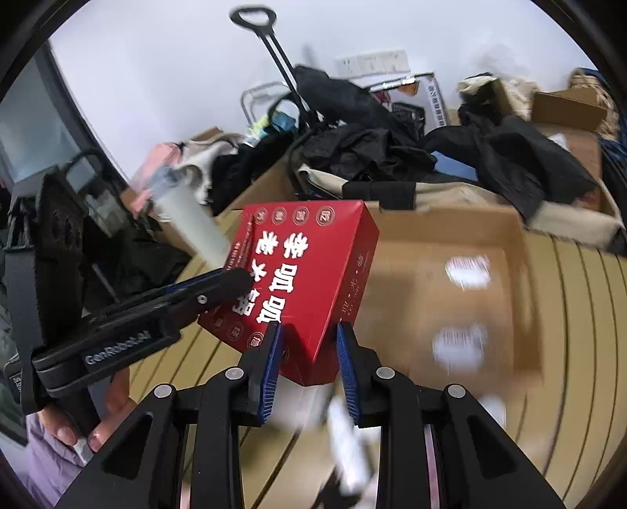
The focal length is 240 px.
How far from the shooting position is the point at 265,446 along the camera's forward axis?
21.2 centimetres

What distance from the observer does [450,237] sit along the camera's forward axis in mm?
281

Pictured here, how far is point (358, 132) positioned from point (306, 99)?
227 mm

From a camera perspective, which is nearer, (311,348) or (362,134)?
(311,348)

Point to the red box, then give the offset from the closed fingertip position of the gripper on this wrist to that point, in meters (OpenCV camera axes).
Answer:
[314, 259], offset (0.001, -0.040, -0.010)

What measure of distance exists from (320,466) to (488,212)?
342 mm

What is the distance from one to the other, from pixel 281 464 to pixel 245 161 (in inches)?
25.31

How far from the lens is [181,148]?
3.534 ft

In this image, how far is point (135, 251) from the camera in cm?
66.4

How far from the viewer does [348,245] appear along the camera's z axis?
0.113 metres

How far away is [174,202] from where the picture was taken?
330 millimetres

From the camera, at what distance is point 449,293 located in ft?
0.823

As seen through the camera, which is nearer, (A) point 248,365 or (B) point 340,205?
(A) point 248,365

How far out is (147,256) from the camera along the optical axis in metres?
0.675

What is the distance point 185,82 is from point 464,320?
1418 millimetres

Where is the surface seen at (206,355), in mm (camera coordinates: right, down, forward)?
(-156, 137, 324)

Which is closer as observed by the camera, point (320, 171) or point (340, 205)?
point (340, 205)

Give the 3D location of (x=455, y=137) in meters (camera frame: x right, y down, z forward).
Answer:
(0.349, -0.307, 0.440)
